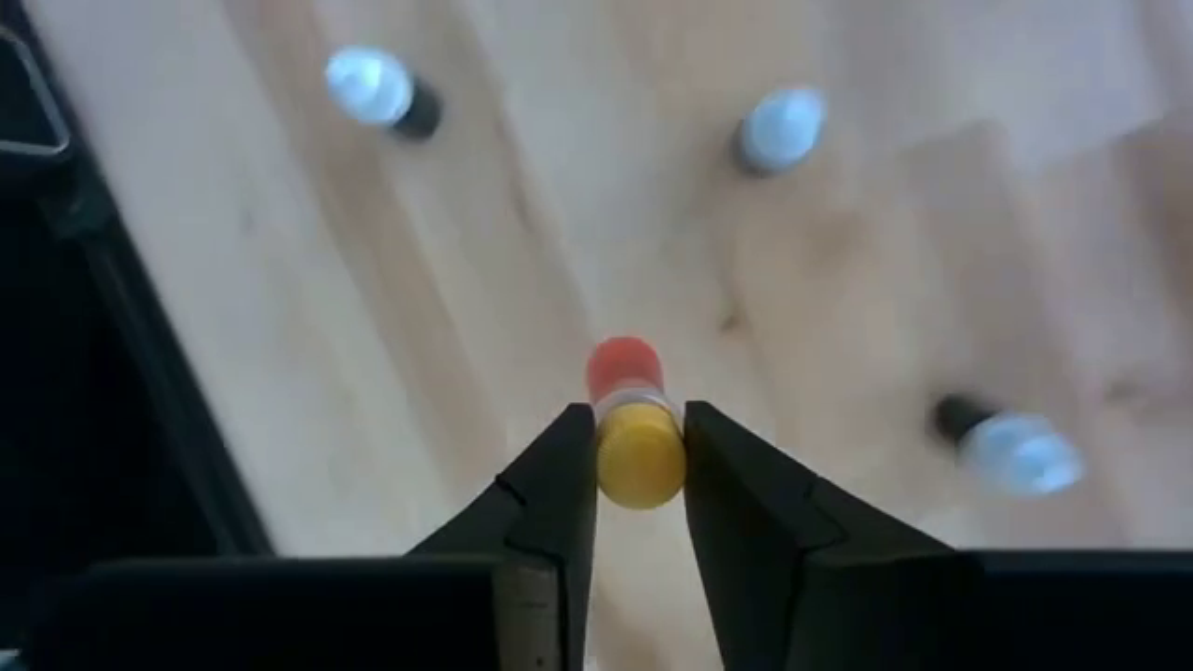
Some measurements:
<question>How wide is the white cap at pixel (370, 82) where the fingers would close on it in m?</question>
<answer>Roughly 0.023 metres.</answer>
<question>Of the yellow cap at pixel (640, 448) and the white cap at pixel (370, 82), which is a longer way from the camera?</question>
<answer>The white cap.</answer>
